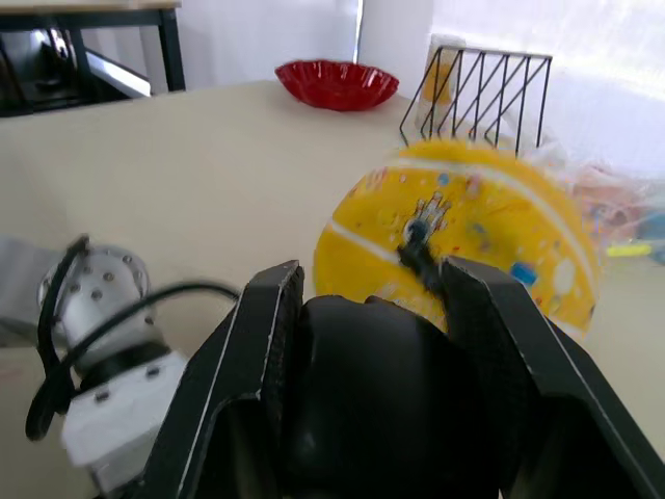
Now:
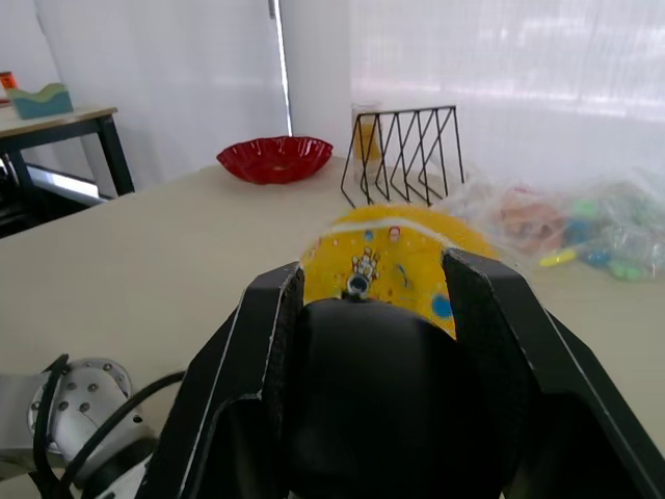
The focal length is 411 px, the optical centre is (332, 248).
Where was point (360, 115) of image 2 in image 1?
[441, 48]
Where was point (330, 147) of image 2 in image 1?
[397, 82]
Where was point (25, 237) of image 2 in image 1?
[72, 117]
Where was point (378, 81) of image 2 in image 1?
[466, 16]
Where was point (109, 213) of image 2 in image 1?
[157, 108]
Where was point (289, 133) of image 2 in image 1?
[354, 60]
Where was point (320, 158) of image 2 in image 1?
[384, 92]
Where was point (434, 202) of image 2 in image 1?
hidden
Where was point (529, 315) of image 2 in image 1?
on the gripper
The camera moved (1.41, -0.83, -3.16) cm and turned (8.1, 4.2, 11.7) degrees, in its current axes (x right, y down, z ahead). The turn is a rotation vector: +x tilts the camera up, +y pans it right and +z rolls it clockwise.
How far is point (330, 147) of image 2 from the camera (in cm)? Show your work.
Match in image 1: (397, 82)
Lens distortion: small
Without the rotation = (397, 82) rotated by (-8.1, -4.2, -11.7) degrees = (337, 141)
Parallax in x = 337 - 330 = 7 px, too small to triangulate
Depth by eye ≈ 86.5 cm
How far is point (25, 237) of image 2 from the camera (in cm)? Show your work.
Match in image 1: (72, 117)
Lens distortion: small
Without the rotation = (72, 117) rotated by (-8.1, -4.2, -11.7) degrees = (19, 232)
Parallax in x = 19 - 25 = -6 px, too small to triangulate
Depth by eye ≈ 67.5 cm
